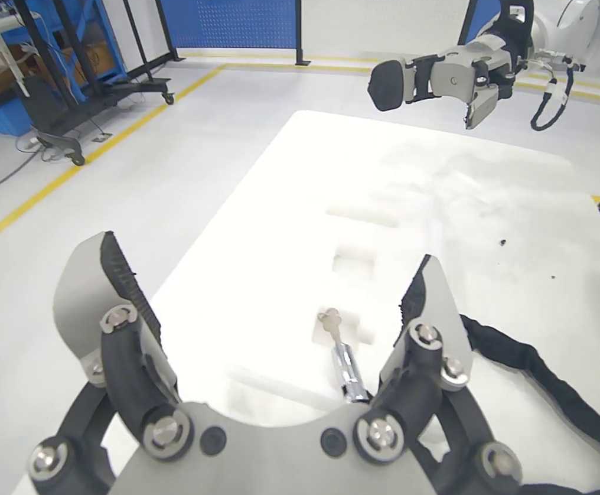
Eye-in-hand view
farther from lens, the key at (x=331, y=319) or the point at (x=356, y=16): the point at (x=356, y=16)
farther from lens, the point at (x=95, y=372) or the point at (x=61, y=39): the point at (x=61, y=39)
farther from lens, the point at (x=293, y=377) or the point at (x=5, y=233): the point at (x=5, y=233)
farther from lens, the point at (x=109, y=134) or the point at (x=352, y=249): the point at (x=109, y=134)
